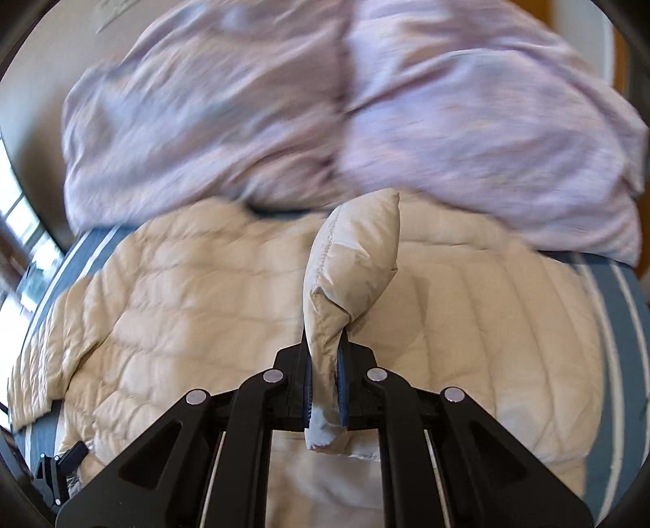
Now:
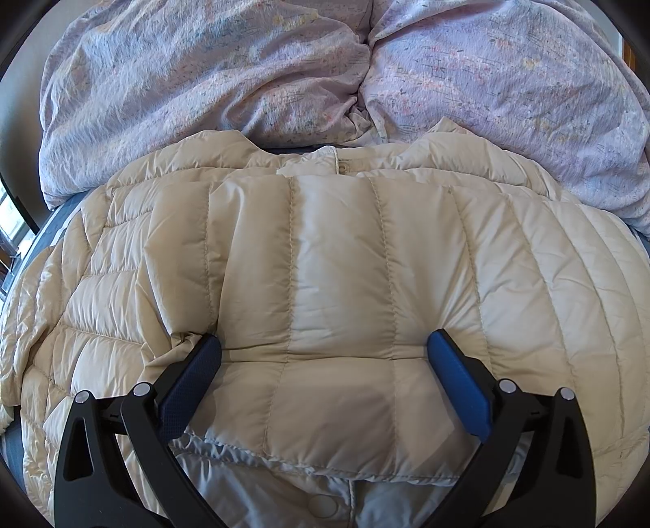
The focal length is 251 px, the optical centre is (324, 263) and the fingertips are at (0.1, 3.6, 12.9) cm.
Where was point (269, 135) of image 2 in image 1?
[262, 202]
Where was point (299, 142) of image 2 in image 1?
[286, 207]
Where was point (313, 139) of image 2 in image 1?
[297, 205]
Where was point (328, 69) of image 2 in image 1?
[308, 143]
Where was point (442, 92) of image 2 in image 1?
[401, 162]
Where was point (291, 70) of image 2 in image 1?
[279, 147]
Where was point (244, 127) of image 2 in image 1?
[242, 194]
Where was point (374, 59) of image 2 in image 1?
[345, 130]
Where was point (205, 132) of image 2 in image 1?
[213, 200]
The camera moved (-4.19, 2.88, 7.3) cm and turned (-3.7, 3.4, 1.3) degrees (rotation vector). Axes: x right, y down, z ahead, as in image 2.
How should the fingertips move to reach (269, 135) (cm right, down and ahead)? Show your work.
In image 1: (262, 202)
Lens distortion: too large to triangulate
Depth by eye ≈ 21.0 cm
Right of the camera ≈ -5.2 cm
Down from the camera ≈ -12.1 cm
From the fingertips = (right, down, depth) - fingertips = (-5.2, -12.1, 21.0) - (0.1, 3.6, 12.9) = (-5.3, -15.7, 8.1) cm
Between the fingers? no
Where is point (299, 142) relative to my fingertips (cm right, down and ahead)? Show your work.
In image 1: (286, 207)
Lens distortion: too large to triangulate
Depth by eye ≈ 21.7 cm
Right of the camera ≈ -2.4 cm
Down from the camera ≈ -11.5 cm
From the fingertips = (right, down, depth) - fingertips = (-2.4, -11.5, 21.7) - (0.1, 3.6, 12.9) = (-2.5, -15.1, 8.8) cm
Between the fingers? no
